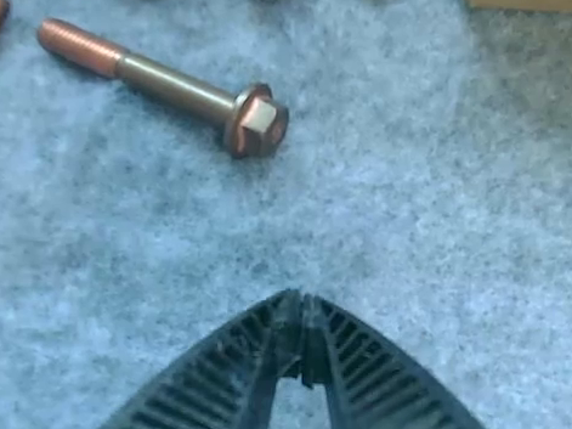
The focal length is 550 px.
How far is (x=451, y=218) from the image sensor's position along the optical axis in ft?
0.452

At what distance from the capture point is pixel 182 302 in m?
0.146

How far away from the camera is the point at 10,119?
16.1cm

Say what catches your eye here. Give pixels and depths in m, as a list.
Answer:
- bolts (168, 88): 0.146 m

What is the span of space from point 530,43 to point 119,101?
113 millimetres

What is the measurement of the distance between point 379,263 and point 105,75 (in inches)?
3.56

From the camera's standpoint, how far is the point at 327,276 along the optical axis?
141 mm

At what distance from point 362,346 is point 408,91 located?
7.2cm

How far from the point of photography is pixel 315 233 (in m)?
0.143

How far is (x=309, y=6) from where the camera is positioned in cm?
15.2

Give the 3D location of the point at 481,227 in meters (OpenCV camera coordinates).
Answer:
(0.050, 0.003, 0.136)

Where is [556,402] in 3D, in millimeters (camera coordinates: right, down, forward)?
(65, 46, 128)

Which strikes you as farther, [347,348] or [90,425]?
[90,425]

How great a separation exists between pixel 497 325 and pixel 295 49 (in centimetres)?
9.0

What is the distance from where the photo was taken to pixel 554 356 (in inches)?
5.10

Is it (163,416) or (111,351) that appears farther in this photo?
(111,351)

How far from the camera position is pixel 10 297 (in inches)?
6.04

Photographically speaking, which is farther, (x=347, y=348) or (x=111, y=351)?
(x=111, y=351)
